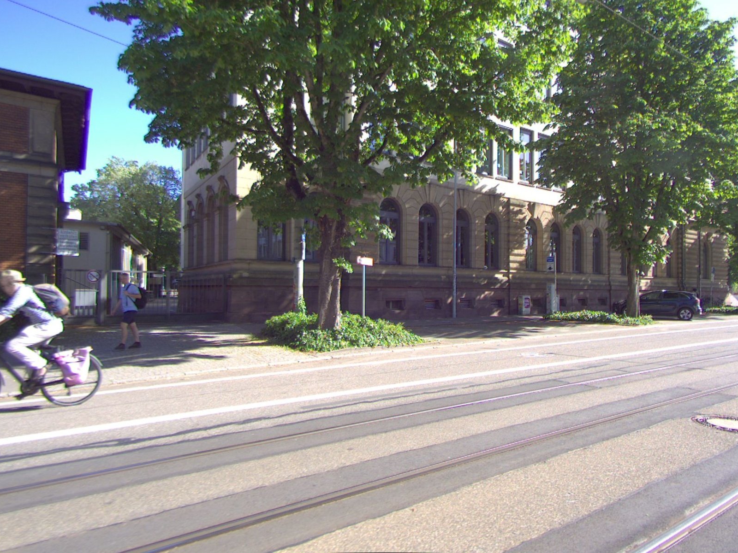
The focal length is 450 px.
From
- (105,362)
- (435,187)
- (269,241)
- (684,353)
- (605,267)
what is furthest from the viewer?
(605,267)

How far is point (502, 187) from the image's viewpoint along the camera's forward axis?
24.7 metres

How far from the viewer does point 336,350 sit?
11370 millimetres

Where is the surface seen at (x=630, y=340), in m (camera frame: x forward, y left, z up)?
(13.05, -7.71, -1.82)

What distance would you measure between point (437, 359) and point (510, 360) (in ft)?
5.23

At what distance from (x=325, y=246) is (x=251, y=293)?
21.5 feet

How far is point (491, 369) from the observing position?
8482 mm

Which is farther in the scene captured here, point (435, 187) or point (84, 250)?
point (84, 250)

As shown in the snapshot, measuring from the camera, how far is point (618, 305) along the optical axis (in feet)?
83.3

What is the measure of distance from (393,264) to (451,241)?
11.0ft

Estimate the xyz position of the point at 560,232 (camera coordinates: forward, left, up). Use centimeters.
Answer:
(2764, -1186, 258)

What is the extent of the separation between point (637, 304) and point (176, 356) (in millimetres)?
24177

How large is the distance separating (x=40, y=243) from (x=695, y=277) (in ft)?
137

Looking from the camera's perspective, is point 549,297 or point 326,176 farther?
point 549,297

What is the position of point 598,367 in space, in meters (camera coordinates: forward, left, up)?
(8.30, -4.28, -1.64)

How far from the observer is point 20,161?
46.3 ft

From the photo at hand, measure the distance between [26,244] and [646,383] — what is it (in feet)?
54.7

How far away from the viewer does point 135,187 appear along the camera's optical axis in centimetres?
5795

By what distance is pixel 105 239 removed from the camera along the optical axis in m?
28.6

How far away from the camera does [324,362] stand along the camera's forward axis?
9940 mm

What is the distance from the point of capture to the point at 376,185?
38.4ft

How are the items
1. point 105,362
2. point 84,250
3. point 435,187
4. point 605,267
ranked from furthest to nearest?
point 605,267
point 84,250
point 435,187
point 105,362
